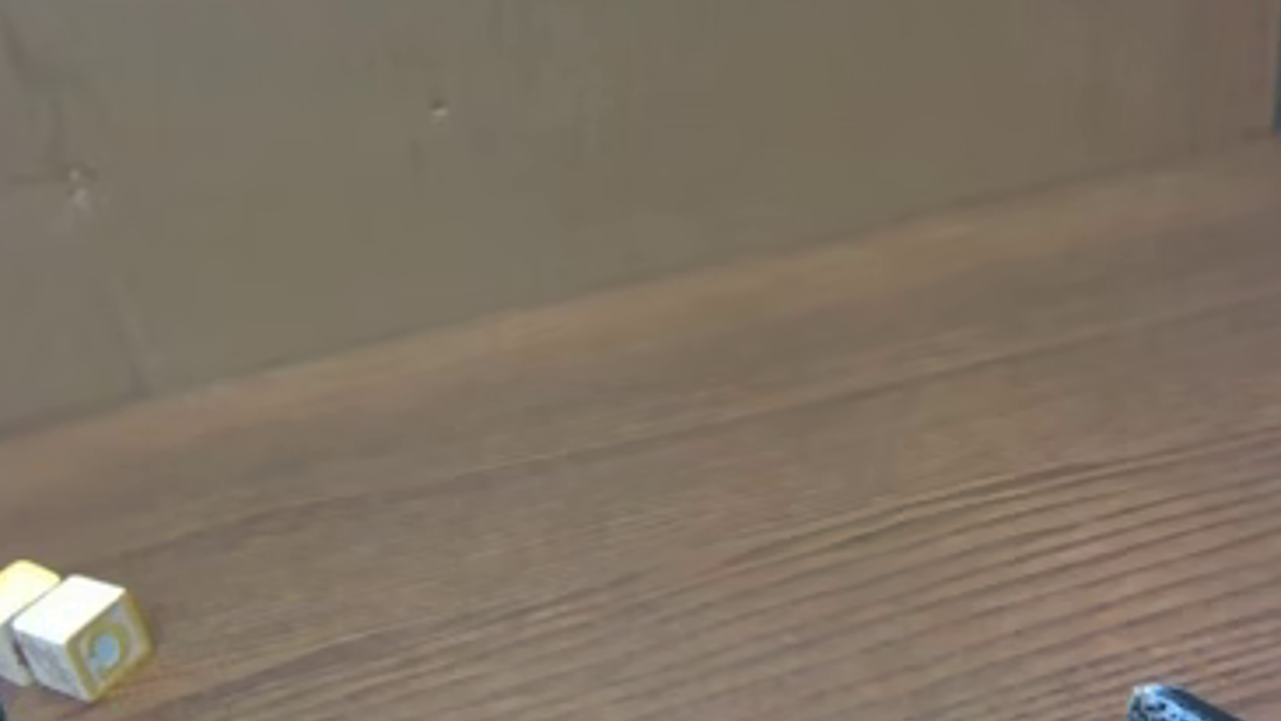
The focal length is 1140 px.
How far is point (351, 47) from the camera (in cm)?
57.6
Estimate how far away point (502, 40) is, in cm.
58.4
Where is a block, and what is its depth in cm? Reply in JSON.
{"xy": [82, 631], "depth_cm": 39.6}
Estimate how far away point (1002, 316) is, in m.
0.525
